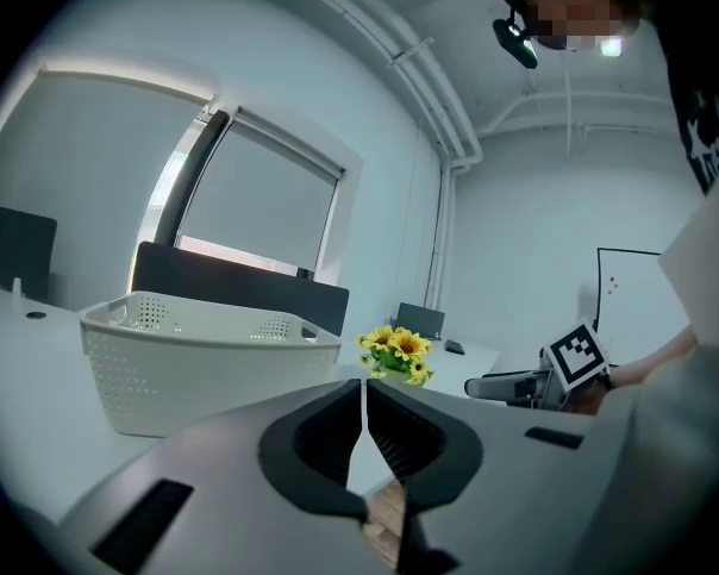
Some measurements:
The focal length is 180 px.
- the depth at the point at (446, 197), in cm? Round it. Tell me briefly.
- Somewhere near 168 cm.
- Say whether the point at (333, 297) is located less than 40 cm from the camera that shot this.
- No.
- Guess how far the point at (469, 164) is from the lens. Report lengths in cm. Round it. Answer in a sentence.
- I'd estimate 169 cm.
- What distance separates the point at (482, 347) from the camera, in cm? Round it. Answer in a sentence.
- The camera is 141 cm from the point at (482, 347).
- Which is nearer in depth, the point at (401, 137) or the point at (318, 151)? Answer in a sentence.
- The point at (318, 151) is closer.
- How far is the point at (235, 288) from where the picture was taken, in cm? Round it. Tell me briefly.
- Depth: 51 cm.
